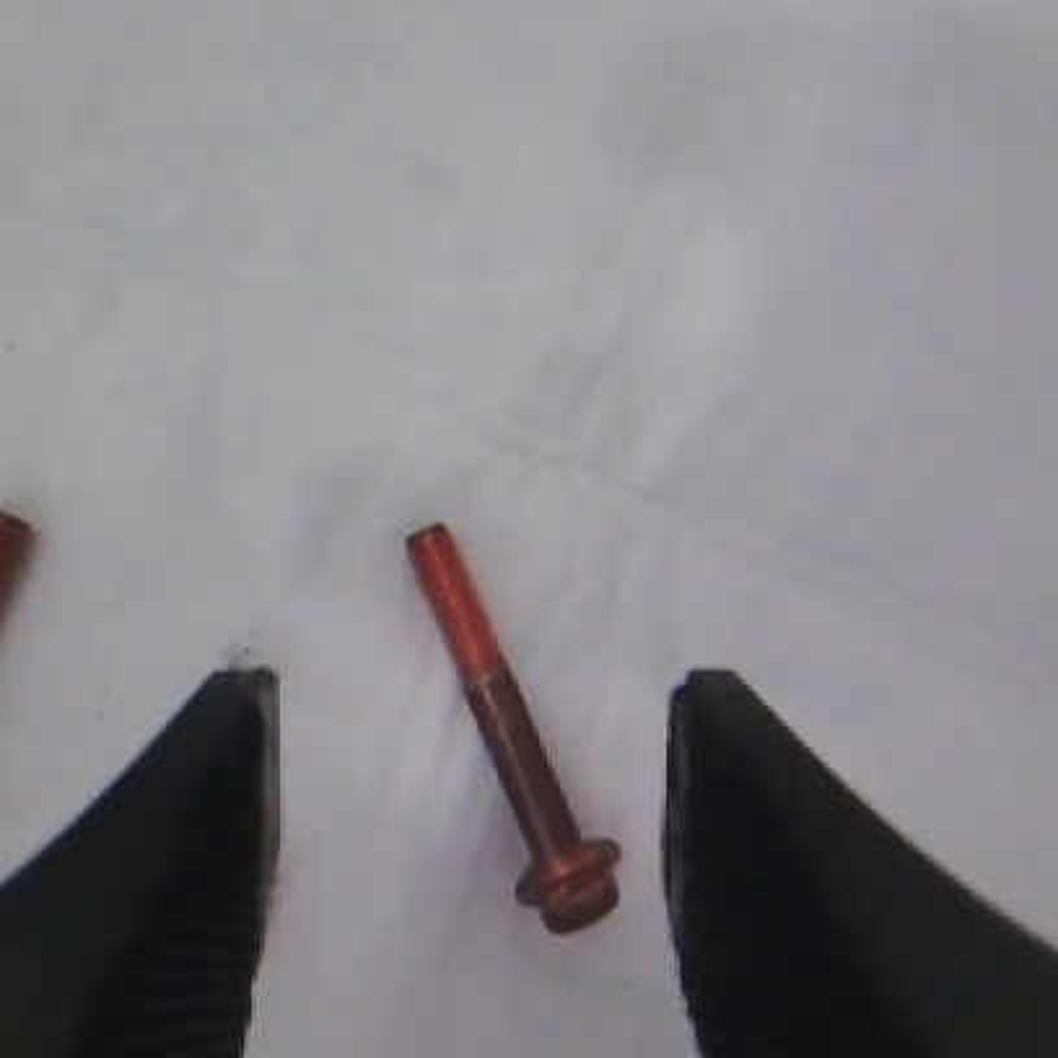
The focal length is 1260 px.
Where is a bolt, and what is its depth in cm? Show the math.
Position in the image: (522, 771)
Endpoints: (474, 577), (584, 926)
Span in pixels = sqrt((584 - 474)**2 + (926 - 577)**2) = 366 px
Real span ~ 6.5 cm
Distance from the camera = focal length * real span / span in pixels = 1260 * 6.5 / 366 = 22.4 cm
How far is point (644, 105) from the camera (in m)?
0.256
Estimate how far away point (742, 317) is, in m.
0.258
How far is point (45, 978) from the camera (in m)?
0.064
